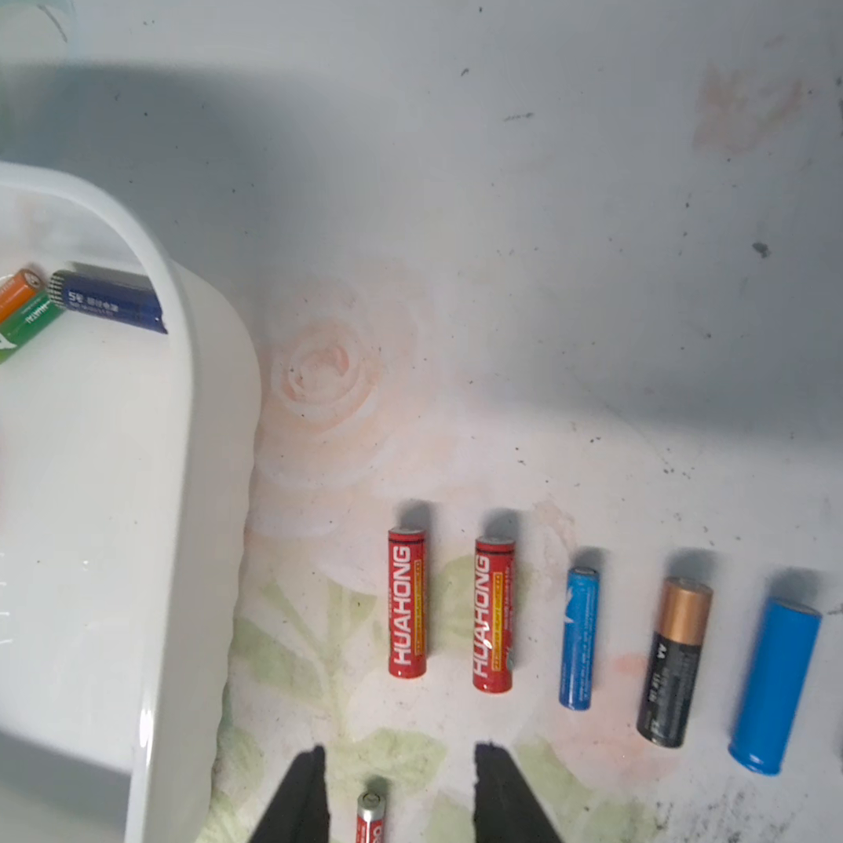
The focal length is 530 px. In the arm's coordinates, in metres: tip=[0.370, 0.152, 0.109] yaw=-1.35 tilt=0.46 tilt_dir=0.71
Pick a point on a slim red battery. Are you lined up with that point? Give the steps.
Slim red battery: pixel (372, 803)
Spot straight below the gripper: (446, 598)
Error right in the image ≈ -0.025 m
Error up in the image ≈ -0.072 m
Image right, in the arm's axes = (cos(yaw), sin(yaw)) = (cos(-1.35), sin(-1.35)) = (0.219, -0.976)
Image up, in the arm's axes = (-sin(yaw), cos(yaw)) = (0.976, 0.219)
Move = error right · image right + error up · image up = -0.025 · (0.219, -0.976) + (-0.072) · (0.976, 0.219) = (-0.076, 0.009) m
Target = tip + move = (0.370, 0.152) + (-0.076, 0.009) = (0.294, 0.161) m
Length of the move = √((-0.076)² + 0.009²) = 0.077 m
Lined up (within 0.02 m)? 0.077 ≥ 0.02, so no
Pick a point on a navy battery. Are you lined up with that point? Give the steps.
Navy battery: pixel (110, 300)
Spot straight below the gripper: (446, 598)
Error right in the image ≈ -0.121 m
Error up in the image ≈ 0.100 m
Image right, in the arm's axes = (cos(yaw), sin(yaw)) = (cos(-1.35), sin(-1.35)) = (0.219, -0.976)
Image up, in the arm's axes = (-sin(yaw), cos(yaw)) = (0.976, 0.219)
Move = error right · image right + error up · image up = -0.121 · (0.219, -0.976) + 0.100 · (0.976, 0.219) = (0.071, 0.140) m
Target = tip + move = (0.370, 0.152) + (0.071, 0.140) = (0.441, 0.292) m
Length of the move = √(0.071² + 0.140²) = 0.157 m
Lined up (within 0.02 m)? 0.157 ≥ 0.02, so no
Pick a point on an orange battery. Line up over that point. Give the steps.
Orange battery: pixel (27, 283)
Spot straight below the gripper: (446, 598)
Error right in the image ≈ -0.160 m
Error up in the image ≈ 0.108 m
Image right, in the arm's axes = (cos(yaw), sin(yaw)) = (cos(-1.35), sin(-1.35)) = (0.219, -0.976)
Image up, in the arm's axes = (-sin(yaw), cos(yaw)) = (0.976, 0.219)
Move = error right · image right + error up · image up = -0.160 · (0.219, -0.976) + 0.108 · (0.976, 0.219) = (0.070, 0.180) m
Target = tip + move = (0.370, 0.152) + (0.070, 0.180) = (0.440, 0.332) m
Length of the move = √(0.070² + 0.180²) = 0.193 m
Lined up to begin with (within 0.02 m)? 0.193 ≥ 0.02, so no
